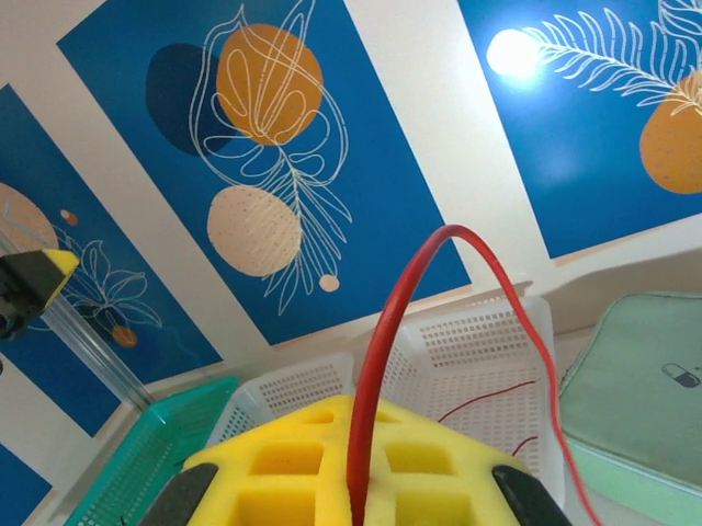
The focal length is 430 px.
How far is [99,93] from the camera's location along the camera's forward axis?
0.665 metres

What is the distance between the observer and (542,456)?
1.749ft

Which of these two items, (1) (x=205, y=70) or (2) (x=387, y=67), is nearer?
(2) (x=387, y=67)

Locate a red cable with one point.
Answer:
[372, 384]

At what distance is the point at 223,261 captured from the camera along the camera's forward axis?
2.566 ft

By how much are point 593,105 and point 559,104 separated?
0.135 feet

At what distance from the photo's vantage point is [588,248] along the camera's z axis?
64.0 cm

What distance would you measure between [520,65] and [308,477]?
0.596 m

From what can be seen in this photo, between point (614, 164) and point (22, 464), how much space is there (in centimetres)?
109.7

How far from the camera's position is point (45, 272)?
0.434m

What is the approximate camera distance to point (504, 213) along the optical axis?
25.12 inches

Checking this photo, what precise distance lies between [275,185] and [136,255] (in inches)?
13.09

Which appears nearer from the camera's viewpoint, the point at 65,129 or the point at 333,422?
the point at 333,422

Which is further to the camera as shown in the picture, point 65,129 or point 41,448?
point 41,448

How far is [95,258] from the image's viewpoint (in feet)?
2.748

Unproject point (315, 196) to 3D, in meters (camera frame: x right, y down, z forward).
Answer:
(-0.053, -0.105, 0.683)

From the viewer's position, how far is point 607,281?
66.1cm

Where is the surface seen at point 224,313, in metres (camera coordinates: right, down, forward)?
(-0.245, 0.100, 0.847)
